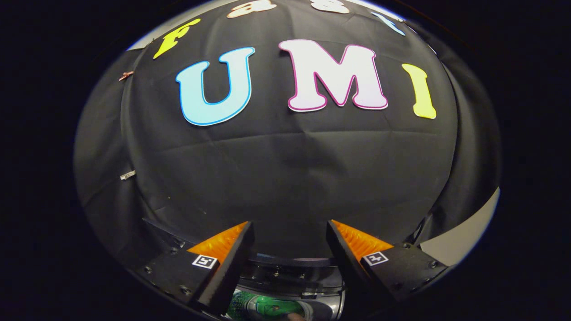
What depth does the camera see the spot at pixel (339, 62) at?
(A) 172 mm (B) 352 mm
B
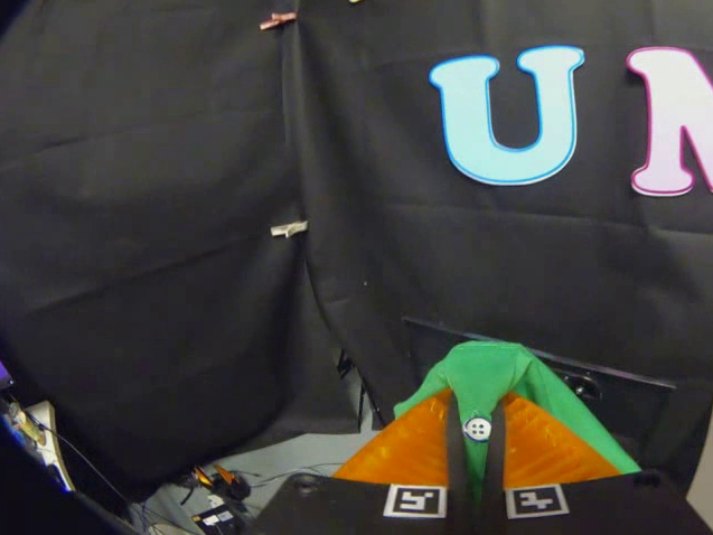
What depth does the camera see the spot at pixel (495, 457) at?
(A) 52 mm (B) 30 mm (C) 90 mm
C
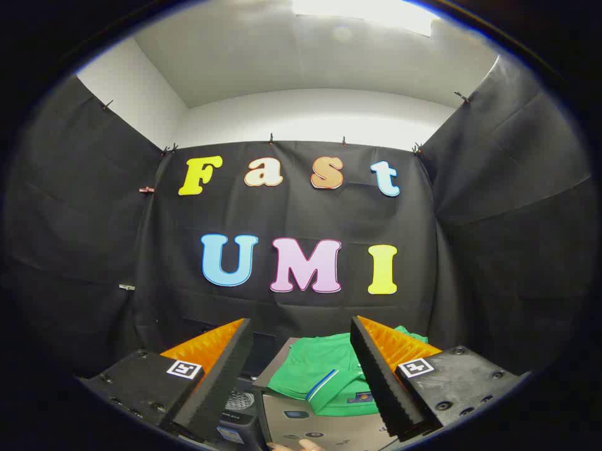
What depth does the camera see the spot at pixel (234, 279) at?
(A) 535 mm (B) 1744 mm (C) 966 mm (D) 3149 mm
C
